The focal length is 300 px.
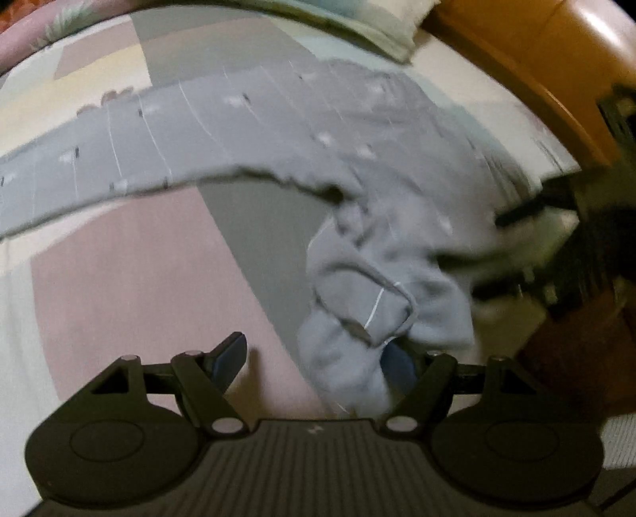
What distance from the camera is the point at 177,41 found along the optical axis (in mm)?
330

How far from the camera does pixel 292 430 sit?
5.7cm

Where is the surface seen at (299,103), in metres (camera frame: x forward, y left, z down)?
(0.293, 0.023, -0.183)

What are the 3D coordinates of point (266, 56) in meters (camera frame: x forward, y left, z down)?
(0.337, 0.077, -0.300)

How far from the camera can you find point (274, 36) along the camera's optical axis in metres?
0.38

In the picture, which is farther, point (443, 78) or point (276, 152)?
point (443, 78)

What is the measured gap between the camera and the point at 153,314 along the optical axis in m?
0.17

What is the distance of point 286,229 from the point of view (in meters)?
0.22

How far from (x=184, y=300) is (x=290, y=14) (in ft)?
1.91

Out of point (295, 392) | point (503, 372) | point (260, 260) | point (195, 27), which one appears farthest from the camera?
point (195, 27)

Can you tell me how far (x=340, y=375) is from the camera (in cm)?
17.0

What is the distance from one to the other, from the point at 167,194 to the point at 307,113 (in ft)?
0.56

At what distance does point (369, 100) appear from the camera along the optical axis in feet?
1.06

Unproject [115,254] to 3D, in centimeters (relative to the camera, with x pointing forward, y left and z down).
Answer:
(18.3, 15.3, -1.0)

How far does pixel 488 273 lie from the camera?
246 millimetres

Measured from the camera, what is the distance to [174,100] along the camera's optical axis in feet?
0.86

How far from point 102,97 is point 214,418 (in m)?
0.40

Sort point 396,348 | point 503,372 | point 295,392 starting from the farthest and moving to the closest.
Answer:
point 295,392 → point 396,348 → point 503,372

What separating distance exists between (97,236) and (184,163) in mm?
97

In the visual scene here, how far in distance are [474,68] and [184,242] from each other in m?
0.74

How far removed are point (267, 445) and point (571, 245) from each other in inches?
6.98

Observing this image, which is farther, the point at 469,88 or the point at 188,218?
the point at 469,88

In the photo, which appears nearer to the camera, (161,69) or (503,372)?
(503,372)
